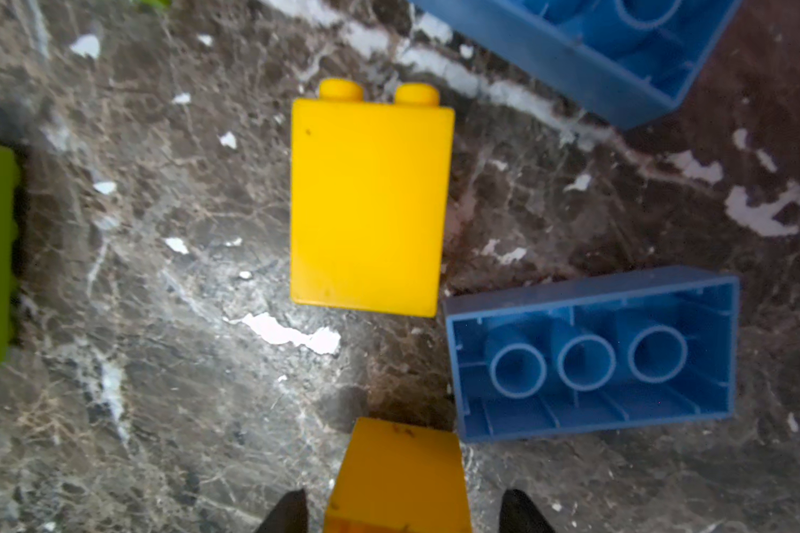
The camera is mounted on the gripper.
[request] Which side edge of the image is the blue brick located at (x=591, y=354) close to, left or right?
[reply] right
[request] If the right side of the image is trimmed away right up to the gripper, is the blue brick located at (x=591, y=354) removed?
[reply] yes
